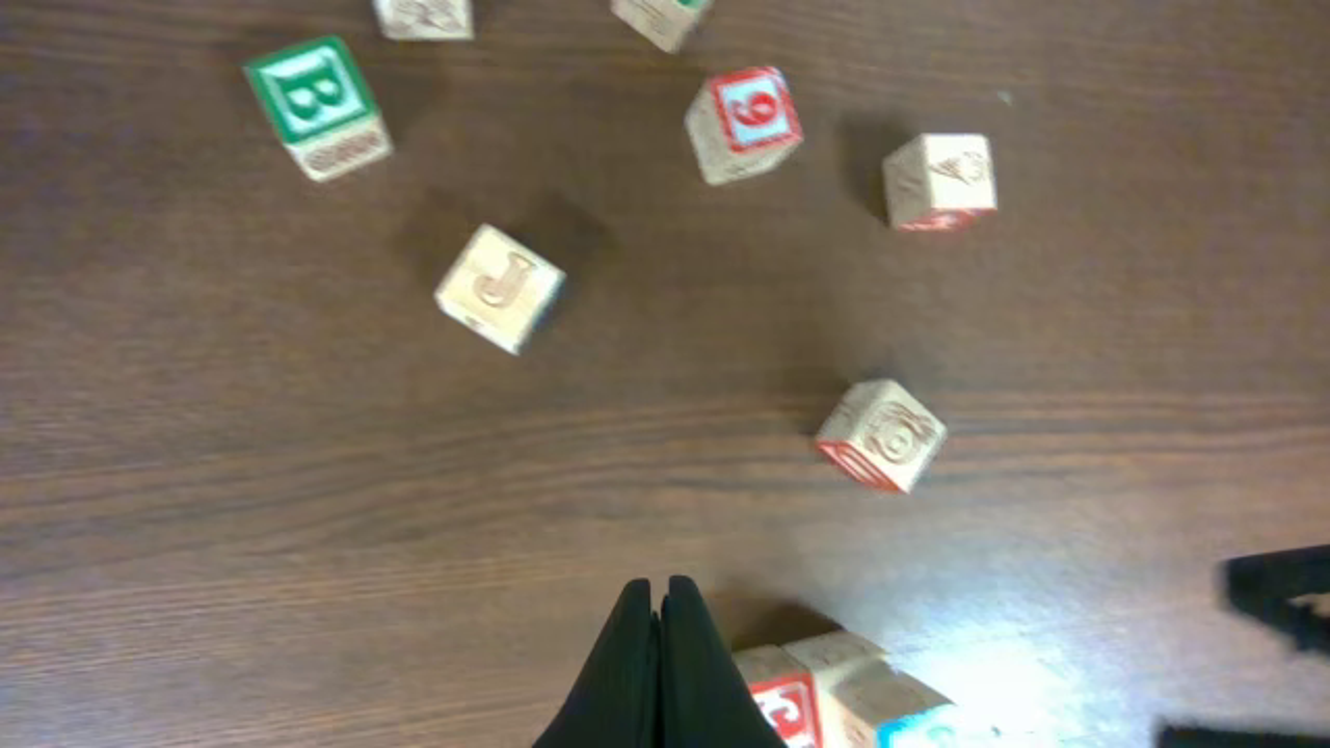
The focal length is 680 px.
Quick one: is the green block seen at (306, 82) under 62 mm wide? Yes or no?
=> yes
